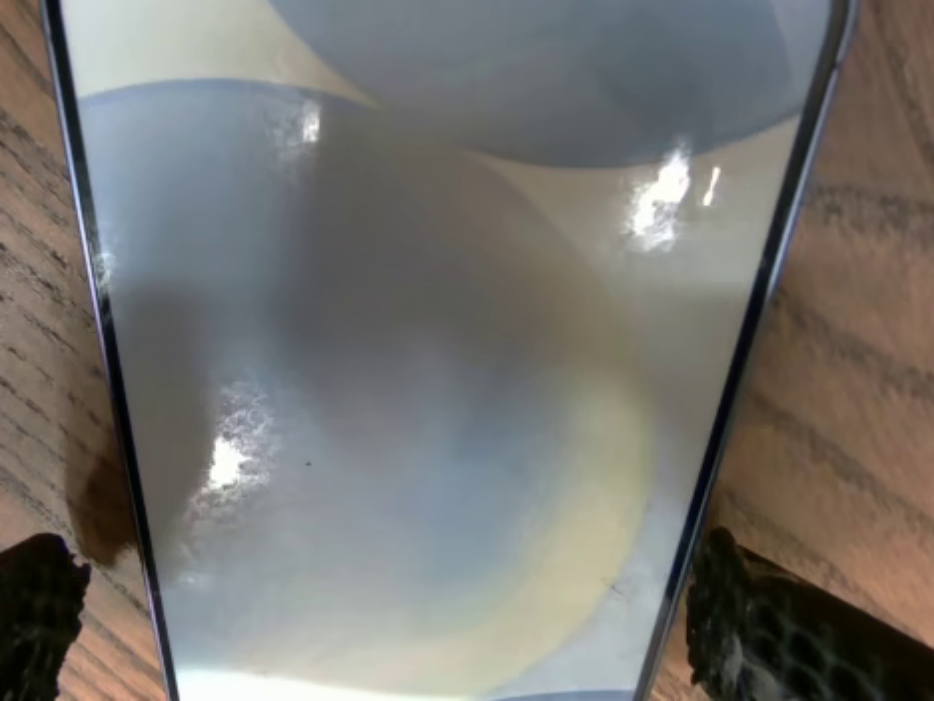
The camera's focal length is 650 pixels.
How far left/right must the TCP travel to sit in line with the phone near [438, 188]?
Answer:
0.6cm to the right
